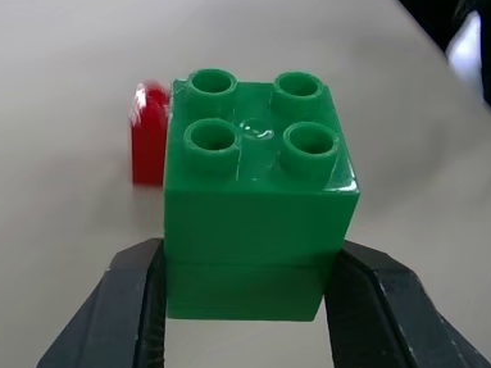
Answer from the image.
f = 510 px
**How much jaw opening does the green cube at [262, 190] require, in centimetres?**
3.3 centimetres or so.

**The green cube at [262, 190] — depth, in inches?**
Somewhere near 3.4 inches.

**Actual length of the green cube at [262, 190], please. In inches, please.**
1.9 inches.

